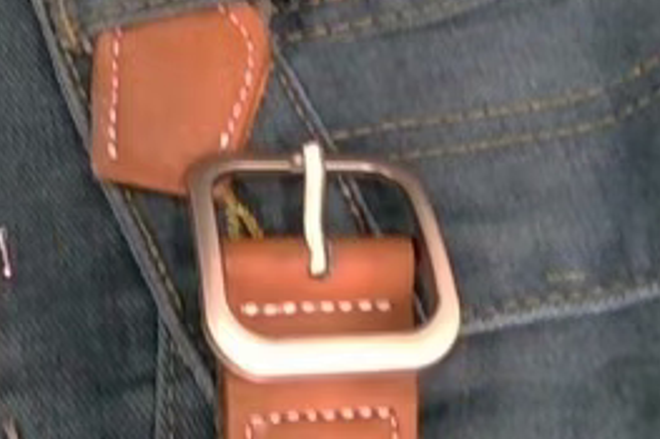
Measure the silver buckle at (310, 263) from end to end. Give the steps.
Actual size ≈ 3.7 cm
Endpoints: (201, 279), (445, 245)
Size in the image = √((445 − 201)² + (279 − 245)²) = 246 px
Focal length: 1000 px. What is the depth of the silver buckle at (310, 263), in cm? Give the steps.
Distance from the camera = focal length × actual size / size in the image = 1000 × 3.7 / 246 = 15.0 cm
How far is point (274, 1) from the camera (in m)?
0.171
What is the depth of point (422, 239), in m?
0.153
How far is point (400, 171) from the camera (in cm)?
15.8
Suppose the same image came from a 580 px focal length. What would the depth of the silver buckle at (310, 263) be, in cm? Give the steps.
Distance from the camera = focal length × actual size / size in the image = 580 × 3.7 / 246 = 8.7 cm
